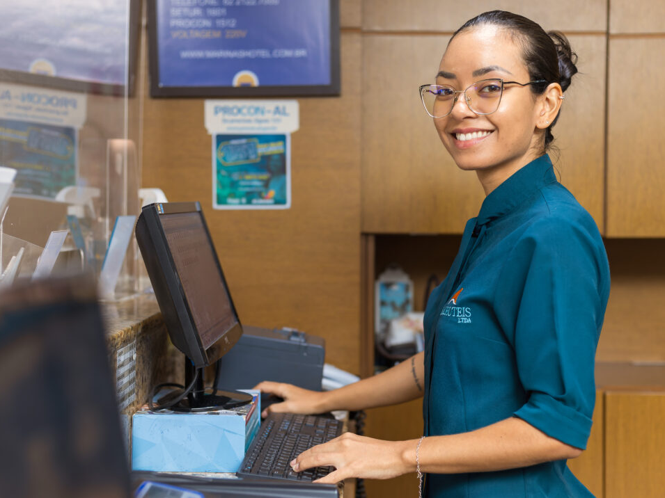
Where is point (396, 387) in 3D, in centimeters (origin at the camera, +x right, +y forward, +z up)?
(14, 142, -31)

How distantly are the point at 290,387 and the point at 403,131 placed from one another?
44.7 inches

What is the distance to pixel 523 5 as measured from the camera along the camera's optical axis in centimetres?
221

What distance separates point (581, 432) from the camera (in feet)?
3.01

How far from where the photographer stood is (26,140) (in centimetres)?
140

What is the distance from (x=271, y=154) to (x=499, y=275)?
130cm

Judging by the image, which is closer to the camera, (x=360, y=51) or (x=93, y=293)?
(x=93, y=293)

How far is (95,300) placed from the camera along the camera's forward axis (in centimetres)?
40

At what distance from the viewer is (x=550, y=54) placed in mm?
1126

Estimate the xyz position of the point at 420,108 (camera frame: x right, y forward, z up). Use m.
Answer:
(0.31, 2.24, 0.49)

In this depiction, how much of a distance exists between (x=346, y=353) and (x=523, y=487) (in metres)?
1.22

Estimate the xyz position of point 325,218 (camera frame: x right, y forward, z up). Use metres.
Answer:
(-0.02, 2.18, 0.11)

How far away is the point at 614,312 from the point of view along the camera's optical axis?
109 inches

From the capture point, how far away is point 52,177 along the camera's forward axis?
1.54 meters

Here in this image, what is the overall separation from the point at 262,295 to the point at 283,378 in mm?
654

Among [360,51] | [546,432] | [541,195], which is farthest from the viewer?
[360,51]

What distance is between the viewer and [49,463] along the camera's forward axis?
0.35 m

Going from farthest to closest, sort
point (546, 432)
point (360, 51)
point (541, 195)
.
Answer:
1. point (360, 51)
2. point (541, 195)
3. point (546, 432)

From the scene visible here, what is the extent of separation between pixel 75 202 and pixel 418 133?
3.89ft

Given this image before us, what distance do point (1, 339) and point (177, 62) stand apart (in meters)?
1.95

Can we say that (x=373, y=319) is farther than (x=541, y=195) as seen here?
Yes

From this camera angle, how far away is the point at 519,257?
0.98 meters

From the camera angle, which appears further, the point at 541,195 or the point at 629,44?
the point at 629,44
